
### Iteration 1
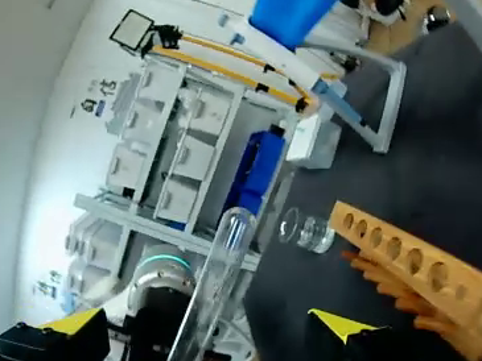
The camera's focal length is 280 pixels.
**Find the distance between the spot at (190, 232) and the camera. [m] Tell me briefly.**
Maybe 1.89 m.

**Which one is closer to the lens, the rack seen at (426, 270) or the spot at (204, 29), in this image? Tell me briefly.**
The rack seen at (426, 270), it seems.

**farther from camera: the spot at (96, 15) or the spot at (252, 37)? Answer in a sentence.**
That would be the spot at (96, 15).

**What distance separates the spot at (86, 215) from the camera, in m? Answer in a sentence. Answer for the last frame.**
It's roughly 2.00 m from the lens.


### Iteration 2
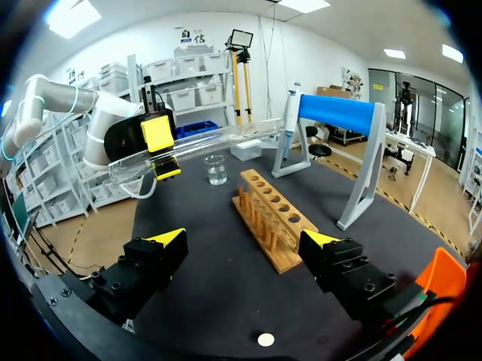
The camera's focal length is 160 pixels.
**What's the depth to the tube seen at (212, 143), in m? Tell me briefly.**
0.14 m, roughly.

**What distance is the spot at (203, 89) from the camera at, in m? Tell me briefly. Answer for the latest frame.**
About 1.56 m from the camera.

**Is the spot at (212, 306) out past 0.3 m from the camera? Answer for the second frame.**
No

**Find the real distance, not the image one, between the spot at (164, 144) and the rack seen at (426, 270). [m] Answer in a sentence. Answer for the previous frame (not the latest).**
I'd say 2.22 m.

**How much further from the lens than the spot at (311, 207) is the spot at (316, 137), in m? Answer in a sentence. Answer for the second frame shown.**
That's about 1.90 m.

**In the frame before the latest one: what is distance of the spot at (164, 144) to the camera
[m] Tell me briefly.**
About 2.22 m.

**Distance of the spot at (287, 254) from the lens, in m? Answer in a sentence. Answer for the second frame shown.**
The spot at (287, 254) sits about 0.26 m away.

